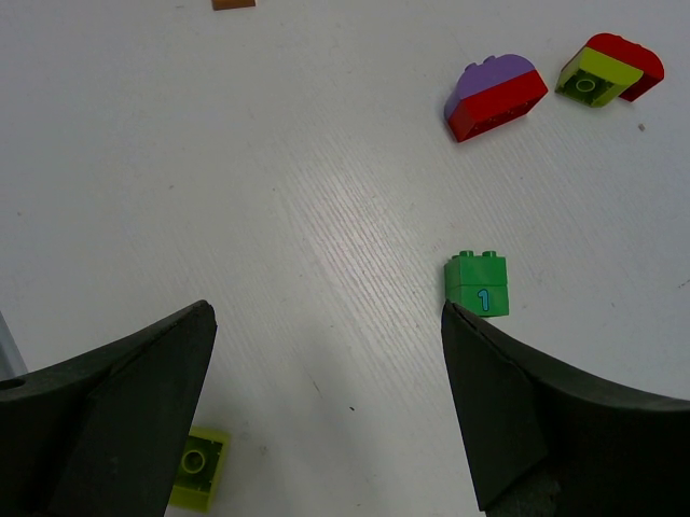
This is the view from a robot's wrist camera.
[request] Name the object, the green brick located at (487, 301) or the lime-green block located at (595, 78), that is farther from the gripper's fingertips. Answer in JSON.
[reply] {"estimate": "lime-green block"}
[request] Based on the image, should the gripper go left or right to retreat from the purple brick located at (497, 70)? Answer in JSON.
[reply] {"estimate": "left"}
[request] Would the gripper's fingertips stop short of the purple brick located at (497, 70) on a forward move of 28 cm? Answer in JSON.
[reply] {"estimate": false}
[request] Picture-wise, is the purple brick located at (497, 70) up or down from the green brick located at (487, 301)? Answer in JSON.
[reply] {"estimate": "up"}
